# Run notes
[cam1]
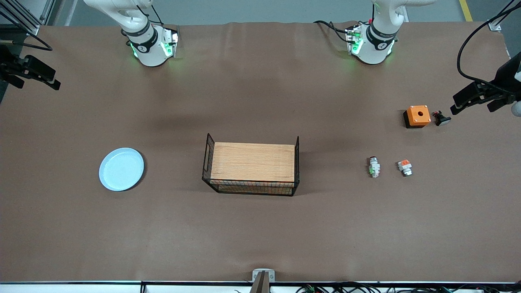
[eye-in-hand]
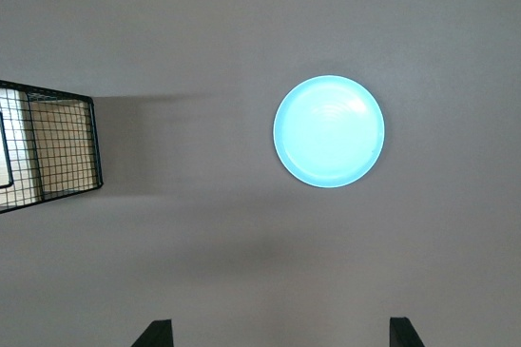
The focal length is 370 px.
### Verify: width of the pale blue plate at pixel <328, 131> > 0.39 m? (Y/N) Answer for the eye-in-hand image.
N.

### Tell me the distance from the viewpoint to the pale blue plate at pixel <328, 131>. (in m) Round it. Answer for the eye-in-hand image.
0.63

